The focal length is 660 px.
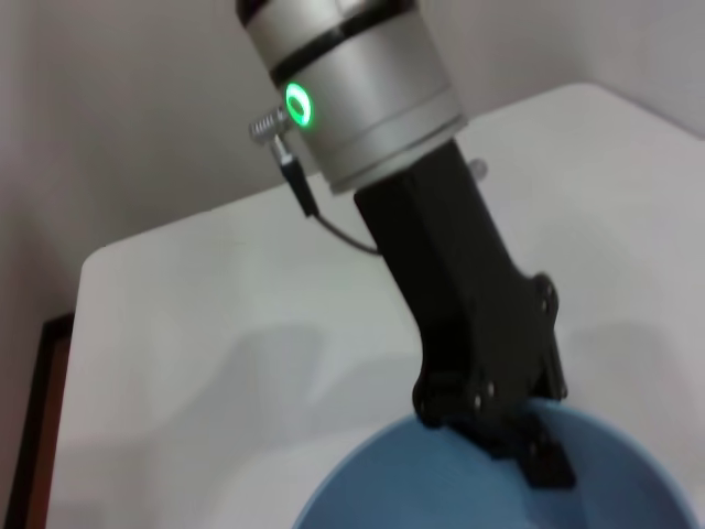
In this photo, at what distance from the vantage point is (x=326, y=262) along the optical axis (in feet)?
1.933

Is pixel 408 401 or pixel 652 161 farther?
pixel 652 161

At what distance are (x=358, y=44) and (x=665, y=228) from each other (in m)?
0.361

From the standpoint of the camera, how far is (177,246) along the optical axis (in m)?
0.681

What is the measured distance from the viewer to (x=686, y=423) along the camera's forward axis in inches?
14.59

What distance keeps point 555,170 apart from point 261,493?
40.1cm

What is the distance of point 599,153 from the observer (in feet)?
2.073

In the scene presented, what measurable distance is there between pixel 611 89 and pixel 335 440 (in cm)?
50.2

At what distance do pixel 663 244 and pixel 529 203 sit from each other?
0.405 feet

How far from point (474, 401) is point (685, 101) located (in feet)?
1.531

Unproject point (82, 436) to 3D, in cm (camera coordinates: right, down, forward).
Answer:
(-20.0, 12.3, 48.6)

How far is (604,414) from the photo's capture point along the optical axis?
1.269 feet

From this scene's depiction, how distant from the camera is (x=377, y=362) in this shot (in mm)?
470

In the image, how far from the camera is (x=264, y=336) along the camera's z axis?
52.6cm

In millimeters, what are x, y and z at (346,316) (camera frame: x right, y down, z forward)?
(-11, 40, 520)

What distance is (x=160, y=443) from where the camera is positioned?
18.06 inches

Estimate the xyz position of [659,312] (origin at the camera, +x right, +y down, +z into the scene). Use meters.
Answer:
(0.198, 0.031, 0.444)

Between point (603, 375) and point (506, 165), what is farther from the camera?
point (506, 165)

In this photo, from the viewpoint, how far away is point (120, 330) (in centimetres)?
58.3

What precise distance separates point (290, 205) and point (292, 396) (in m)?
0.274
